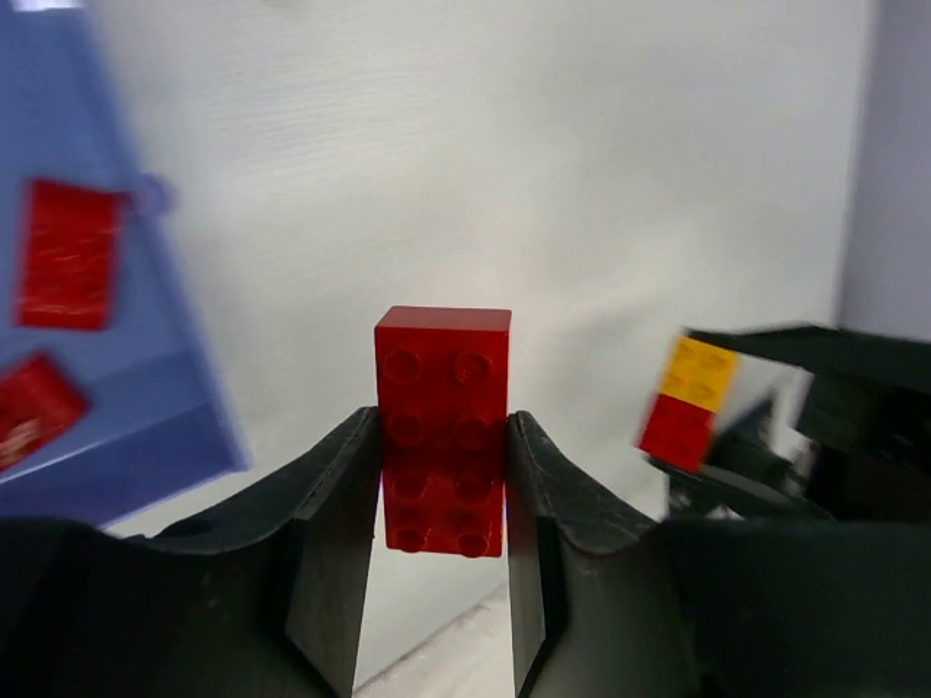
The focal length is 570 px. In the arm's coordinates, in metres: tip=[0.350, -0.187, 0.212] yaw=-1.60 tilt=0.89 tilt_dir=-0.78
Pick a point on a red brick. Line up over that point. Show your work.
Red brick: at (442, 393)
Going straight down, the gripper lands at: (438, 422)
Error right in the picture ≈ -0.006 m
Error up in the picture ≈ 0.013 m
Picture right, in the arm's axes = (cos(yaw), sin(yaw)) = (cos(-1.60), sin(-1.60)) = (-0.029, -1.000)
Picture up, in the arm's axes = (-sin(yaw), cos(yaw)) = (1.000, -0.029)
Move = error right · picture right + error up · picture up = -0.006 · (-0.029, -1.000) + 0.013 · (1.000, -0.029) = (0.013, 0.006) m
New position = tip + move = (0.350, -0.187) + (0.013, 0.006) = (0.363, -0.181) m
Distance to move = √(0.013² + 0.006²) = 0.014 m
Already lined up (within 0.02 m)? 0.014 < 0.02, so yes
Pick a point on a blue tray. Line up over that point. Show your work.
Blue tray: at (131, 422)
Going straight down, the gripper lands at: (438, 422)
Error right in the picture ≈ -0.045 m
Error up in the picture ≈ -0.047 m
Picture right, in the arm's axes = (cos(yaw), sin(yaw)) = (cos(-1.60), sin(-1.60)) = (-0.029, -1.000)
Picture up, in the arm's axes = (-sin(yaw), cos(yaw)) = (1.000, -0.029)
Move = error right · picture right + error up · picture up = -0.045 · (-0.029, -1.000) + (-0.047) · (1.000, -0.029) = (-0.046, 0.046) m
New position = tip + move = (0.350, -0.187) + (-0.046, 0.046) = (0.304, -0.141) m
Distance to move = √((-0.046)² + 0.046²) = 0.065 m
Already lined up (within 0.02 m)? 0.065 ≥ 0.02, so no
